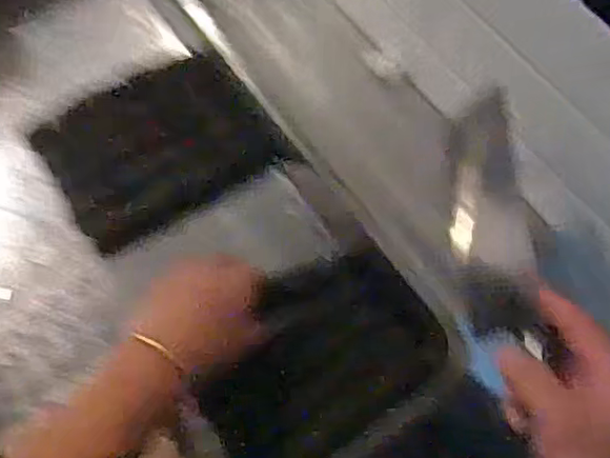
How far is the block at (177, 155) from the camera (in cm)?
61.2
